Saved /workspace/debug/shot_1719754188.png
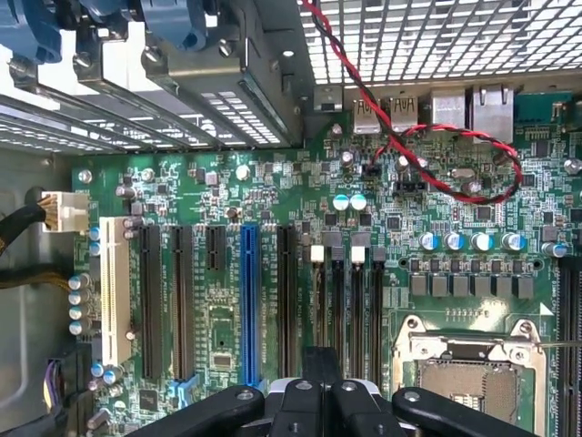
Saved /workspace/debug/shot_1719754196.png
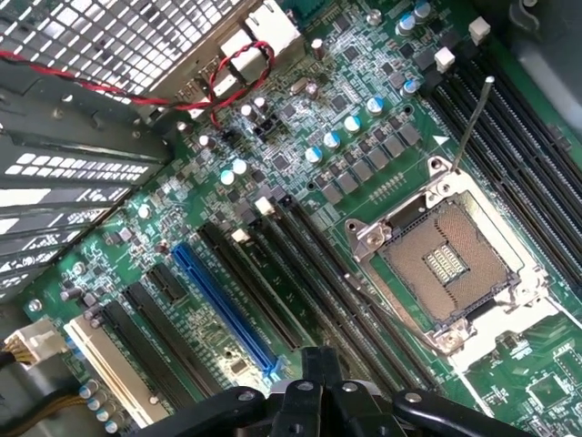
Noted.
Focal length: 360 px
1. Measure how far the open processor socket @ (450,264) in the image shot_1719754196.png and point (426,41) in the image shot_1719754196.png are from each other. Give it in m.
It's about 0.122 m.
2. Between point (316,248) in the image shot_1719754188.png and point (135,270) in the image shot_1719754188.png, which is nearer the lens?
Point (316,248) in the image shot_1719754188.png is closest.
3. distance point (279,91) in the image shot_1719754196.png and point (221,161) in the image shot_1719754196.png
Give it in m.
About 0.052 m, straight-line.
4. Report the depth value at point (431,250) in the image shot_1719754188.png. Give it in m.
About 0.191 m from the camera.
